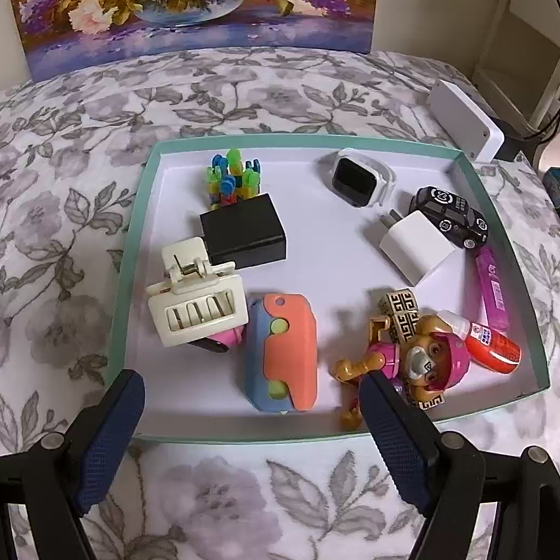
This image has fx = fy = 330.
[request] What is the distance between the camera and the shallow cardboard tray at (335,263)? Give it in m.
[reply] Approximately 0.231 metres
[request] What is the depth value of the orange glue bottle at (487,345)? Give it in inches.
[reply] Approximately 7.0 inches
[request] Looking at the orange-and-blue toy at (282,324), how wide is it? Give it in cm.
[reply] Approximately 4.2 centimetres
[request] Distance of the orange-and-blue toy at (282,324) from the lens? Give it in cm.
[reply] Approximately 19.2 centimetres
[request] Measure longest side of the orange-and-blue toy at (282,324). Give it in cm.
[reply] Approximately 6.9 centimetres
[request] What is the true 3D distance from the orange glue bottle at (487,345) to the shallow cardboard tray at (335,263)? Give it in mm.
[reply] Approximately 126 millimetres
